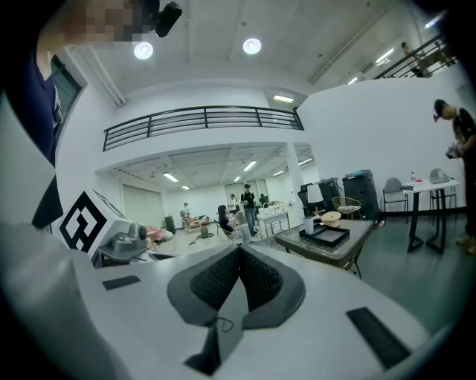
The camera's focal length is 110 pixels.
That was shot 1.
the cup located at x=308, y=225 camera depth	0.73 meters
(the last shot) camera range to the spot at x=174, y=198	5.61 meters
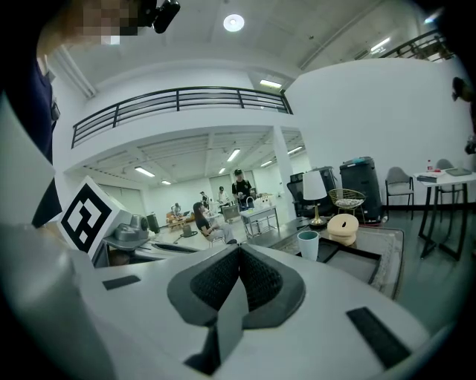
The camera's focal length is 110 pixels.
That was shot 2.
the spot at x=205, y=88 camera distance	2.15 meters
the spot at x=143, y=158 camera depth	2.47 meters
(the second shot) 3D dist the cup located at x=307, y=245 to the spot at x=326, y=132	2.94 meters
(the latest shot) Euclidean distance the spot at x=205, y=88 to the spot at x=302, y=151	5.19 meters
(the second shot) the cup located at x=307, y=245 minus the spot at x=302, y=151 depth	-4.90 meters
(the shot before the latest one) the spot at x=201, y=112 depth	2.63 meters
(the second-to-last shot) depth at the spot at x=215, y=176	5.46 meters
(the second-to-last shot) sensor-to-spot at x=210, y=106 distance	2.68 meters
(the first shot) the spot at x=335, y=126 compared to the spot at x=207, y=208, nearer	the spot at x=335, y=126
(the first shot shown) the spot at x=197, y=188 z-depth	5.90 meters
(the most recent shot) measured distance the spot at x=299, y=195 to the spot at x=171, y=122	2.79 meters
